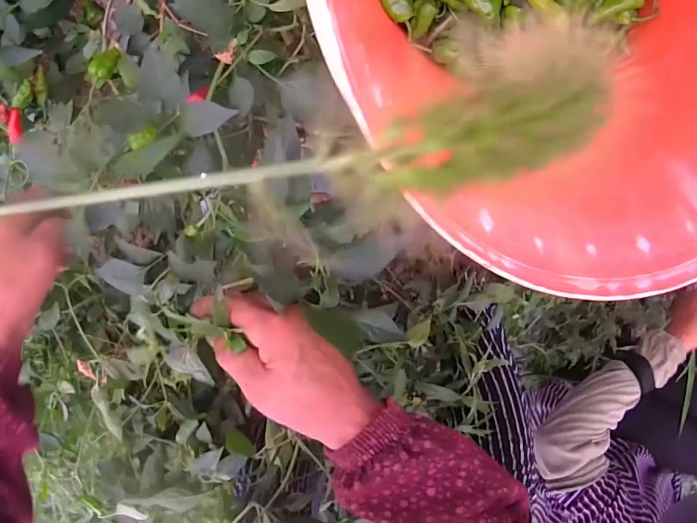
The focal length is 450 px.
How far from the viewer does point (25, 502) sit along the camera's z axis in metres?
0.230

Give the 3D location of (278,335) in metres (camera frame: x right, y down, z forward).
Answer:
(-0.042, 0.046, 0.275)

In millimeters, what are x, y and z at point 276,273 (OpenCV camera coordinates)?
(-45, 8, 281)

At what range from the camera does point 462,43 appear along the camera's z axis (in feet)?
1.106

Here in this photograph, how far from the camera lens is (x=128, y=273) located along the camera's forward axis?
0.340 m

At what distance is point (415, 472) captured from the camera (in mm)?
254

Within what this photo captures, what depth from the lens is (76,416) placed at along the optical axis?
0.548 m

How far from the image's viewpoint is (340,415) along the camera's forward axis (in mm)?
272

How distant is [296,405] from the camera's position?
0.891 feet

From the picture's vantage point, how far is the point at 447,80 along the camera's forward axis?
1.117 feet

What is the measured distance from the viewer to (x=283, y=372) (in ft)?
0.892

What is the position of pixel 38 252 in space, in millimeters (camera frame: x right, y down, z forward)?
(-203, -2, 250)
